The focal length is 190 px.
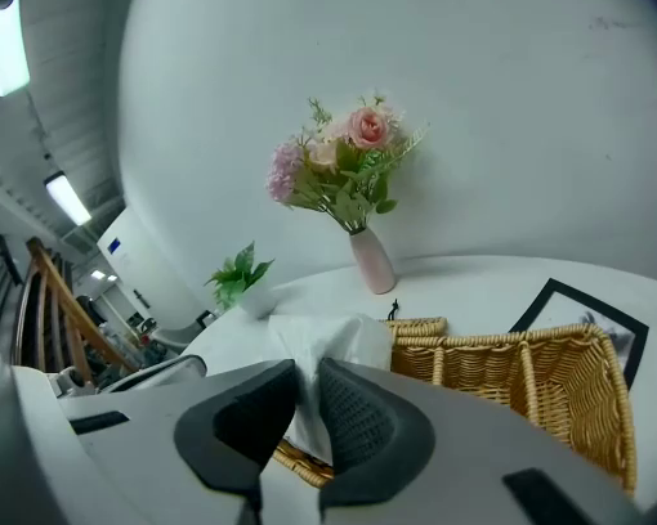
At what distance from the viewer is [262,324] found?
487 millimetres

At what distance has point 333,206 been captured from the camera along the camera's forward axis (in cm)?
29.6

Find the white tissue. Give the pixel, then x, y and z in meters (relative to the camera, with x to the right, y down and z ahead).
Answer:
(323, 348), at (-0.002, 0.050, 0.108)

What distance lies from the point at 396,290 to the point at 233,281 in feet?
1.25

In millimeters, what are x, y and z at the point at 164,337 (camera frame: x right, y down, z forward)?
(-927, 438, 845)

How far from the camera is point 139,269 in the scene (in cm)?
190.6

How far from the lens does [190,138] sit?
19.86 inches

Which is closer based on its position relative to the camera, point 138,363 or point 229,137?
point 229,137

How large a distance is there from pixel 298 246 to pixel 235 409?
20.42 inches

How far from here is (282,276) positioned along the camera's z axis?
0.69m

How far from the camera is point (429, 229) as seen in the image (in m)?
0.35

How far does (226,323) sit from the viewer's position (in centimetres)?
59.8

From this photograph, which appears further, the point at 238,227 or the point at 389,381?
the point at 238,227

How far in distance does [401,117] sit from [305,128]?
0.602 feet

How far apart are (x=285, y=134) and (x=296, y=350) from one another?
1.400ft

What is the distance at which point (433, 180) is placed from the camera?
30.2cm

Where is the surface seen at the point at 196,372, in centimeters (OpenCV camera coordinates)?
(-11.9, 10.2, 14.0)

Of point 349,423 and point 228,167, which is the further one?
point 228,167
